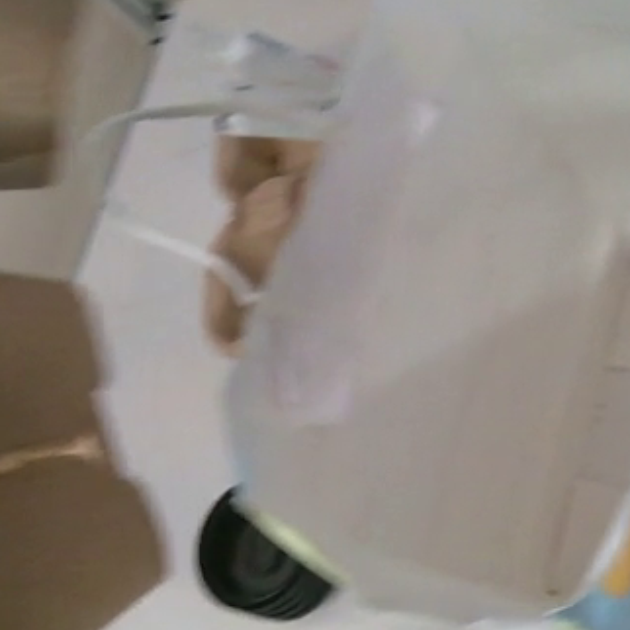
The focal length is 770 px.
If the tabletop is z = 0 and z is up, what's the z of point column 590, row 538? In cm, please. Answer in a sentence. Its height is 0.0 cm.
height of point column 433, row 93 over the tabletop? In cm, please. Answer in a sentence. Its height is 22.0 cm.
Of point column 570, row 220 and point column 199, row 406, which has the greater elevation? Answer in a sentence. Point column 570, row 220 is higher.
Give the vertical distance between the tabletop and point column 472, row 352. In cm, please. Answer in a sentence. Its height is 13.8 cm.
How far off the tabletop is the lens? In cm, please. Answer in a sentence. It's 43.5 cm up.
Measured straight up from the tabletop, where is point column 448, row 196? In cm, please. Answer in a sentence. Its height is 19.0 cm.
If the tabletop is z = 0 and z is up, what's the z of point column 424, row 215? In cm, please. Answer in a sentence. It's 20.0 cm up.
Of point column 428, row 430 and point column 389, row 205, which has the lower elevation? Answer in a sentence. Point column 428, row 430 is lower.
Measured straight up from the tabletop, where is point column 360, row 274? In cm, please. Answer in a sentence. Its height is 22.3 cm.
